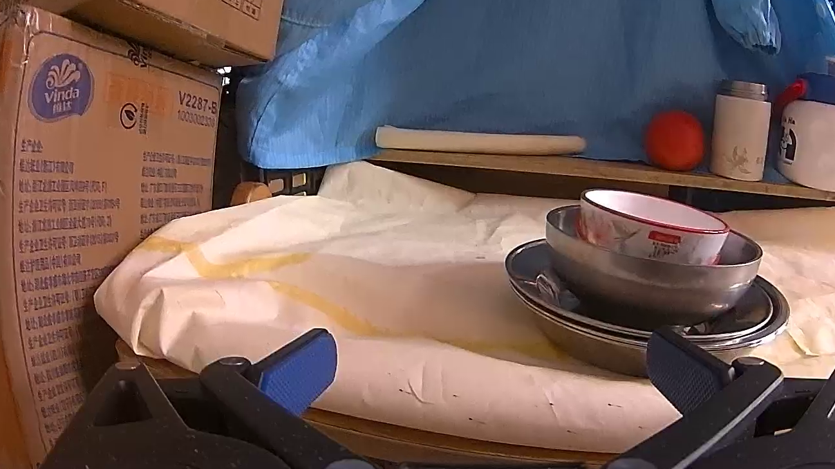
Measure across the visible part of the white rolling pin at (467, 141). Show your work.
Real size: about 23.4 cm
Edge pixels: (375, 137), (585, 147)
Size in the image = sqrt((585 - 375)^2 + (147 - 137)^2) = 210 px
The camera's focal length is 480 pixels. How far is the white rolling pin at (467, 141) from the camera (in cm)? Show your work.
Distance = focal length * real size / size in the image = 480 * 23.4 / 210 = 53.5 cm
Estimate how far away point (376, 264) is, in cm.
31.9
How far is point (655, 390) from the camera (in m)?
0.176
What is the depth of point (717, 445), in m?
0.066
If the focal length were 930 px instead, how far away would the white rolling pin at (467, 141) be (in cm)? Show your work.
Distance = focal length * real size / size in the image = 930 * 23.4 / 210 = 103.6 cm
